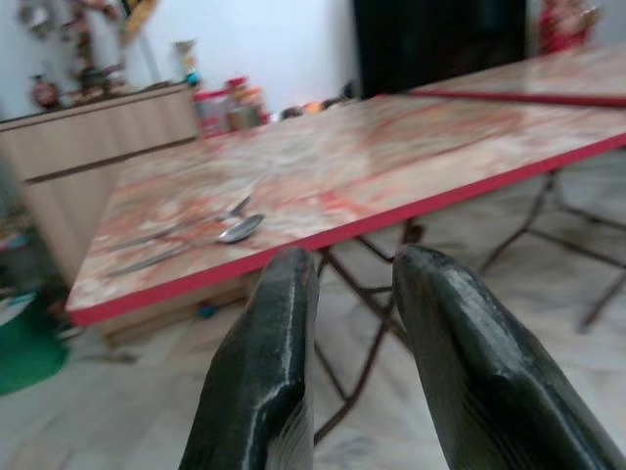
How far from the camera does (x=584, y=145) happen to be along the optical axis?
51.8 centimetres

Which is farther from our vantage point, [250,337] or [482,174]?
[482,174]

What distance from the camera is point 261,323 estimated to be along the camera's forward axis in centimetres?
6.6

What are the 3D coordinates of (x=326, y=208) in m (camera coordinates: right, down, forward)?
(0.013, -0.024, 0.465)

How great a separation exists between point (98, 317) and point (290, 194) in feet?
0.870

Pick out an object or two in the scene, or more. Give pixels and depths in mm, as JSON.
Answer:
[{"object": "spoon", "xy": [240, 228], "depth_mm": 439}]

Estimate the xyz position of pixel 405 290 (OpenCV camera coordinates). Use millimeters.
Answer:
(22, 15, 94)

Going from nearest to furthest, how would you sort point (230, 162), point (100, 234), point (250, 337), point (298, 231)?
point (250, 337), point (298, 231), point (100, 234), point (230, 162)

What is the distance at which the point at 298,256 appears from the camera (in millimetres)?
89

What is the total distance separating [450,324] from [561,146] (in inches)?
22.15

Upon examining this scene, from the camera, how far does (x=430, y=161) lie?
55.4 centimetres

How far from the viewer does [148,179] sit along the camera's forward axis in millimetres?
751

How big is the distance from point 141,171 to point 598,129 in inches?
31.94

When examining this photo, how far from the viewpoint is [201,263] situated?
0.399m

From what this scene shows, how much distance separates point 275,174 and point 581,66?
96.1 centimetres

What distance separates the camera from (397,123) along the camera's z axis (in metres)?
0.796

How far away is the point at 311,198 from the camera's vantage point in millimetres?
501

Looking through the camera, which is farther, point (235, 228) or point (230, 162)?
point (230, 162)
